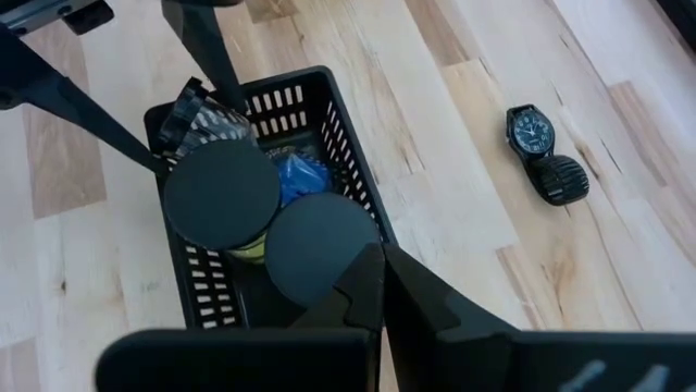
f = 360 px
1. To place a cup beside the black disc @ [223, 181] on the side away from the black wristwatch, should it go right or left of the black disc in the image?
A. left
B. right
A
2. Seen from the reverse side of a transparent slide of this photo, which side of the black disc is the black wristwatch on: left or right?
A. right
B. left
B
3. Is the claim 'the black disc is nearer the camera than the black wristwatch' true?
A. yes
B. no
A
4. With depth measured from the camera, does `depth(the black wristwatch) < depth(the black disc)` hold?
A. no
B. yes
A
